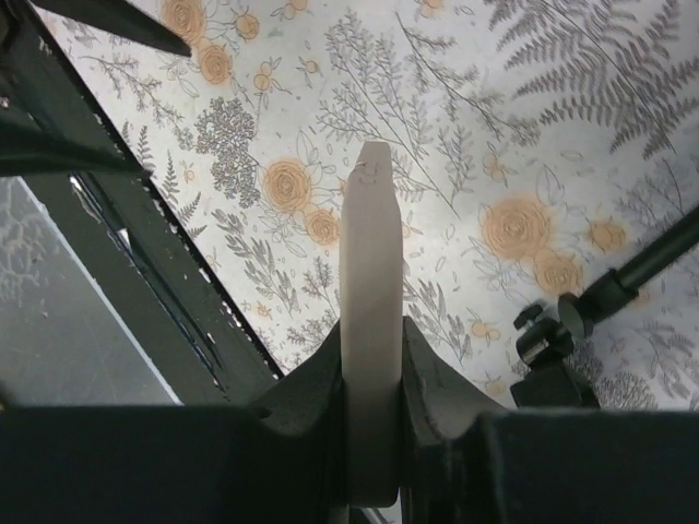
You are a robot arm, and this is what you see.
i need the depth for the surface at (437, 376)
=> 92 mm
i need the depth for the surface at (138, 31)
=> 211 mm
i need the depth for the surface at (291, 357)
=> 411 mm
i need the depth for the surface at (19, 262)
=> 515 mm
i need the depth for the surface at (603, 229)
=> 286 mm
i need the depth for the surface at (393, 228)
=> 92 mm
